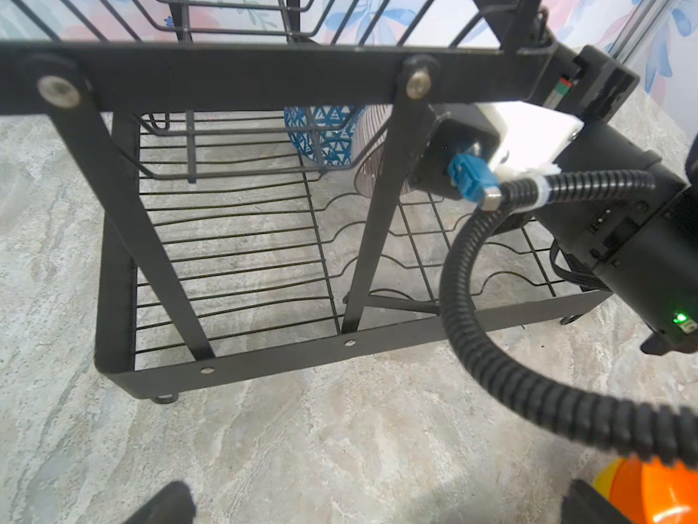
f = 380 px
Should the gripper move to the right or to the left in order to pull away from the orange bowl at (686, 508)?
Left
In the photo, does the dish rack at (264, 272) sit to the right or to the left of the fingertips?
Left
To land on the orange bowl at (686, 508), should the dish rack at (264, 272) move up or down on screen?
Down
